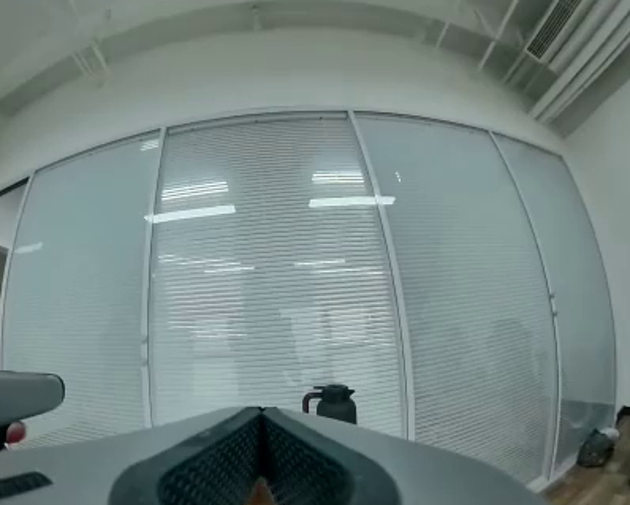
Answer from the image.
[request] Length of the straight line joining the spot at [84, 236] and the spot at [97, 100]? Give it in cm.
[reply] They're about 133.2 cm apart.
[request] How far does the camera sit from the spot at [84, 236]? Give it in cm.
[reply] Around 92.2 cm.
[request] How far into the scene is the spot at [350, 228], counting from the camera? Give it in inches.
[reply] Maybe 43.6 in.
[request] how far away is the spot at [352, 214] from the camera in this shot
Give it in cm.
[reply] Roughly 113.5 cm from the viewpoint.
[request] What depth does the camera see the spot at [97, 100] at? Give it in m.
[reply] I'd say 1.312 m.
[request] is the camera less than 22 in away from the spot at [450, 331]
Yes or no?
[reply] No
